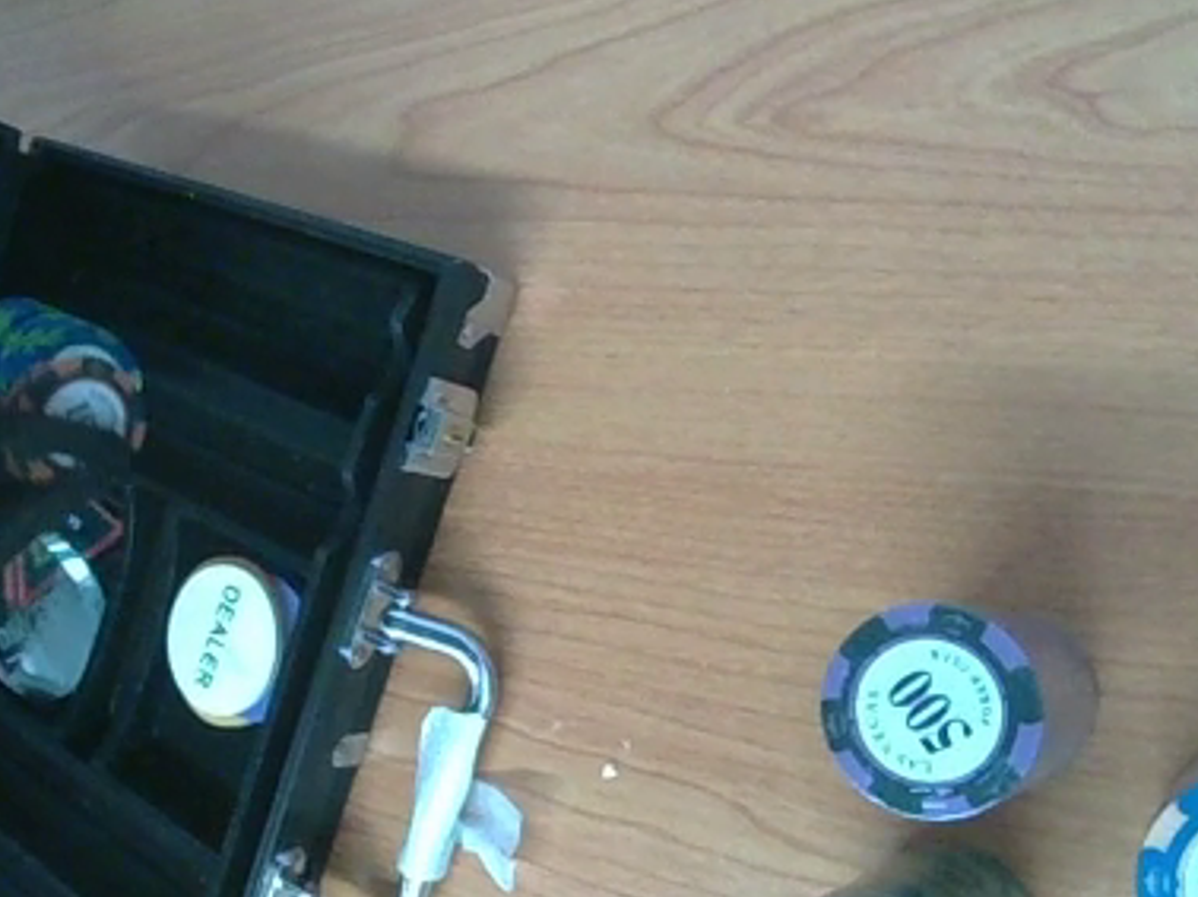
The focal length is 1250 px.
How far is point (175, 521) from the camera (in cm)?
41.2
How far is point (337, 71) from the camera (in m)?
0.404
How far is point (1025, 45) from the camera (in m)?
0.284
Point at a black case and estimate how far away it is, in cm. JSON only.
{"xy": [80, 854], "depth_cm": 45.1}
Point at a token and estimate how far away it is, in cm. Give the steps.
Position in the image: (955, 708)
Opposite edges: (958, 606), (958, 819)
Size in the image = 819 - 606 = 213 px
Physical size: about 3.8 cm
Distance from the camera = focal length * physical size / size in the image = 1250 * 3.8 / 213 = 22.3 cm
